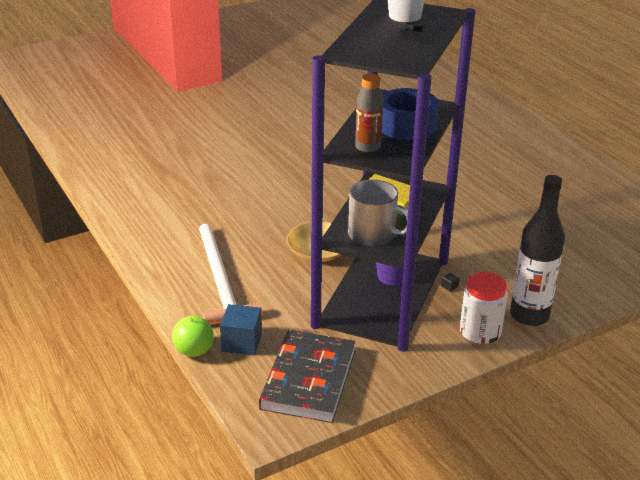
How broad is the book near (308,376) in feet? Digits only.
0.4
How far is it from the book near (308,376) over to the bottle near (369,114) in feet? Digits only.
1.5
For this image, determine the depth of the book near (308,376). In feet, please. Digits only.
5.4
